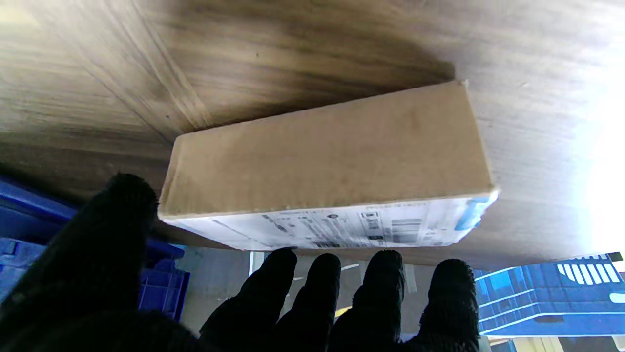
**is the spot at pixel (203,31) closer than 50 millimeters to the camera
Return a boolean.**
False

**From the camera, how far is the spot at pixel (208,170)? Answer in a sentence.**
Its depth is about 105 millimeters.

**Is the spot at pixel (544,203) farther from the camera than the spot at pixel (110,122)? Return a boolean.**
True

**Which object lies further away from the lens, the spot at pixel (362,194) or the spot at pixel (603,213)? Answer in a sentence.**
The spot at pixel (603,213) is further away.

**How far away from the viewer does the spot at pixel (498,14) sit? Answer in a sentence.**
The spot at pixel (498,14) sits about 77 millimeters away.

